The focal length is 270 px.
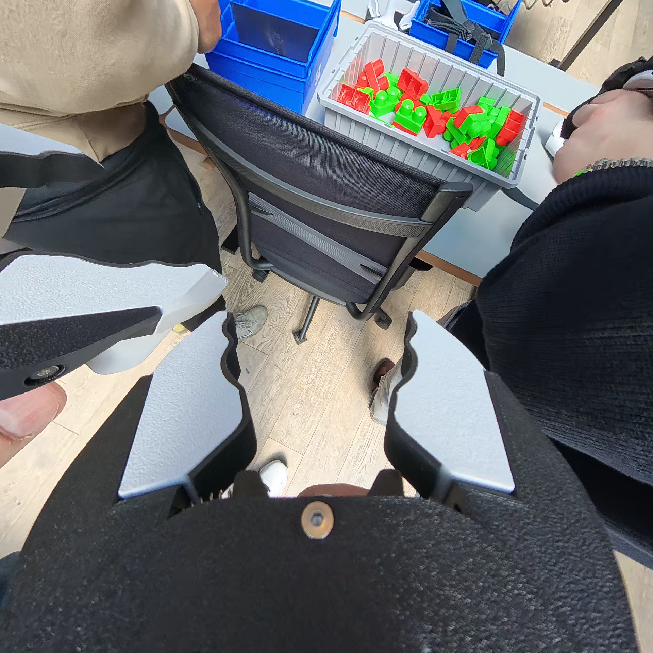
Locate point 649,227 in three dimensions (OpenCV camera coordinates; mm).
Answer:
(146, -45, 124)

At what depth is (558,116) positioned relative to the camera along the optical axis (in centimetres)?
71.7

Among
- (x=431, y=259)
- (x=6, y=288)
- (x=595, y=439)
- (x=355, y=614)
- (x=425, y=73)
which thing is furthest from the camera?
(x=425, y=73)

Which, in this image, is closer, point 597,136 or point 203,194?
point 597,136

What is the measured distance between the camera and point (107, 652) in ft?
0.122

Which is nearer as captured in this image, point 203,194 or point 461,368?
point 461,368

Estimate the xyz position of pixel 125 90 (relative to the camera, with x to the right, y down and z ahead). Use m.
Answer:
(-0.183, -0.215, 0.250)

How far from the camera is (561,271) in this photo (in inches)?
5.82

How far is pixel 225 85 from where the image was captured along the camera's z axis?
342 mm

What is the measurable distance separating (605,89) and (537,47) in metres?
2.800

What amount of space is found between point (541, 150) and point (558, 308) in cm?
79.3

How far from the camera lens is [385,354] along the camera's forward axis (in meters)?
1.277

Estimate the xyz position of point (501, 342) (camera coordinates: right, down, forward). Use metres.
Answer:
(0.133, 0.013, 0.208)

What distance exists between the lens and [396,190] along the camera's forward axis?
37.7 cm

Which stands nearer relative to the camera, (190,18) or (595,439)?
(595,439)

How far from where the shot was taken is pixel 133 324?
9.3 cm

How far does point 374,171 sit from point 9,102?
357 millimetres

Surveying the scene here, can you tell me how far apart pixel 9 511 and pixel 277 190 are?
1.456 meters

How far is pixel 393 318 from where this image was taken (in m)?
1.331

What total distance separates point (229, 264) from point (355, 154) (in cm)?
109.0

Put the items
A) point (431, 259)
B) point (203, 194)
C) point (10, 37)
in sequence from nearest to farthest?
point (10, 37), point (431, 259), point (203, 194)

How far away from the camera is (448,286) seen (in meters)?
1.415

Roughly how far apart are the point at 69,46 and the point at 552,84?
1.080 metres

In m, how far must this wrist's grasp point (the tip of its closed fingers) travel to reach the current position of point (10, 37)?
0.284

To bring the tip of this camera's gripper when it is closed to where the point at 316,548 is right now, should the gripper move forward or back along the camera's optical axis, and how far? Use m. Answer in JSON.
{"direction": "back", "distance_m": 0.098}

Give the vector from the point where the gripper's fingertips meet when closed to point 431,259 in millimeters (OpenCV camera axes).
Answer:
(223, -133, 434)

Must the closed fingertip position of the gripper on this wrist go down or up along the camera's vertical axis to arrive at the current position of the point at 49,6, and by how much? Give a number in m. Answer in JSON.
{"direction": "up", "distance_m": 0.204}
